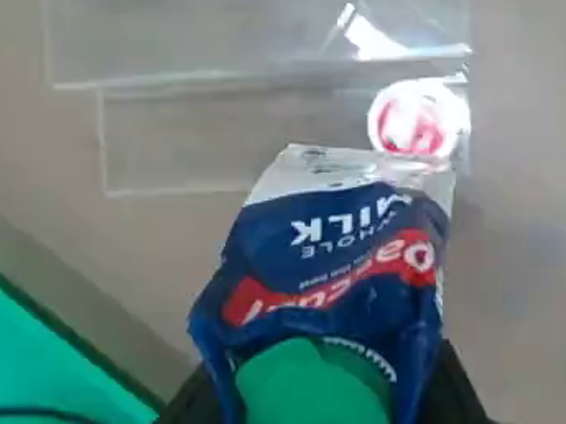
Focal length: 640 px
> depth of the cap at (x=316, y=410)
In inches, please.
4.3 in
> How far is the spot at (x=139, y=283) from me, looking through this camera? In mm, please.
566 mm
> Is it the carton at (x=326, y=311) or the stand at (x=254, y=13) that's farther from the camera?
The stand
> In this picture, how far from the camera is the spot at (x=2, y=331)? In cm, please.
59.9 cm
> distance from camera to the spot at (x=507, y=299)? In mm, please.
493 mm
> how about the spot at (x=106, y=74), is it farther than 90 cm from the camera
No
